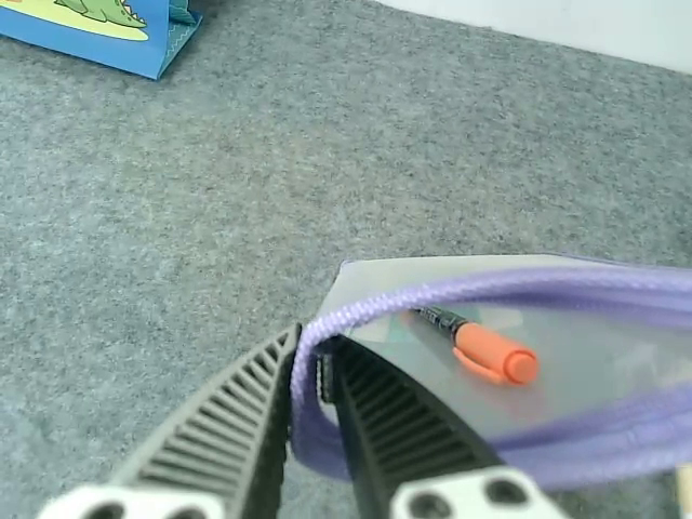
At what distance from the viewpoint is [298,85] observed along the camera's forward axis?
383mm

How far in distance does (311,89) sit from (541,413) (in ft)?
0.918

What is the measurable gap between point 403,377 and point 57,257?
27.0 cm

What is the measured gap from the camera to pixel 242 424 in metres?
0.096

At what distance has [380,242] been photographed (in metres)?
0.325

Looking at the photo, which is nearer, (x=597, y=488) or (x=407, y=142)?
(x=597, y=488)

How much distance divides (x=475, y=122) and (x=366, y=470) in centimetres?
33.9

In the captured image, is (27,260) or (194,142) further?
(194,142)

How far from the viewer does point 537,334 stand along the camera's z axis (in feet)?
0.954

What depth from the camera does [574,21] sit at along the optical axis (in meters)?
0.412

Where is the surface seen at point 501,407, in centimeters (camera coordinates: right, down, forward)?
(8.6, 8.0, 26.8)

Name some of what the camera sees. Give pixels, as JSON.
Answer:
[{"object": "orange-capped pen", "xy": [481, 350]}]

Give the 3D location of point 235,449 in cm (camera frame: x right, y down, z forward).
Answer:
(-2.0, 3.4, 8.9)

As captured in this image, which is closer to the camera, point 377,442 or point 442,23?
point 377,442

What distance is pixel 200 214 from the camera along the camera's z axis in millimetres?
324

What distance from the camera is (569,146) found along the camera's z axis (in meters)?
0.375

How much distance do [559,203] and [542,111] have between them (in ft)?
0.286

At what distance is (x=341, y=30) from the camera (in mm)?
415
